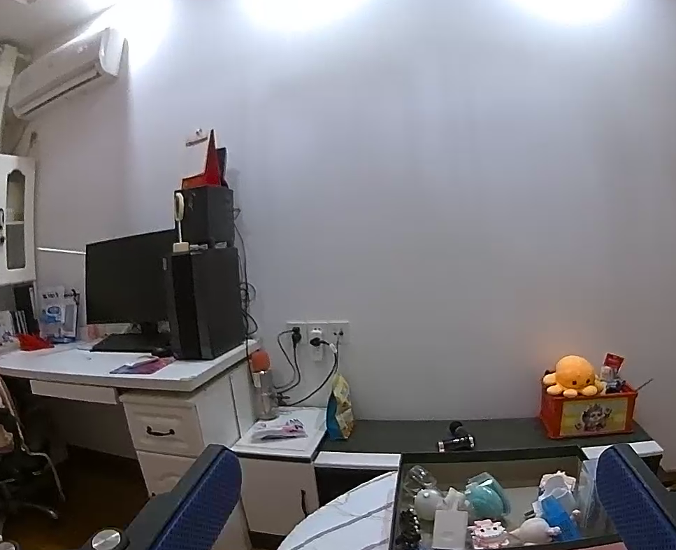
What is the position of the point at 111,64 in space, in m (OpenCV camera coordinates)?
(-1.176, -1.064, 1.766)

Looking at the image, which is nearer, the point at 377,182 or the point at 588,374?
the point at 588,374

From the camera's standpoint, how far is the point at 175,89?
1.739m

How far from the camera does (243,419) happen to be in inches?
57.86

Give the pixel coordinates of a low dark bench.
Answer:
[494, 435]

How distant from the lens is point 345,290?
5.236 ft

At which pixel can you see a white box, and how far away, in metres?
(449, 525), 0.422 metres

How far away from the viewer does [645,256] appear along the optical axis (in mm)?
1324

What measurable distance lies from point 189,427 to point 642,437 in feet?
4.875

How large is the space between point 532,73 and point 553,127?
0.231m

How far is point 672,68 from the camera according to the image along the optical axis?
123.6cm

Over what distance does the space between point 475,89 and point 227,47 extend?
106.3 cm

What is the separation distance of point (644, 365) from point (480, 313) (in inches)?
28.26

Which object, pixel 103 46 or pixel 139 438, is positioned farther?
pixel 103 46

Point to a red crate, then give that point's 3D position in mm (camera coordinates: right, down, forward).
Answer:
(588, 411), at (832, 448, 1213)

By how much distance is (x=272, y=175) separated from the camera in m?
1.636

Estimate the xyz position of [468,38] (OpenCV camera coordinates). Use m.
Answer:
(0.457, -0.931, 1.434)

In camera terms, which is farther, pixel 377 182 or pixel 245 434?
pixel 377 182

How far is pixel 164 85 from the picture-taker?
1.755 meters

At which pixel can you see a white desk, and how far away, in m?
(146, 372), 1.261 m

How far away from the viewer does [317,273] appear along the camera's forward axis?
161.7cm

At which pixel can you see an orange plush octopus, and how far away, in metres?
(574, 376), 1.235 metres
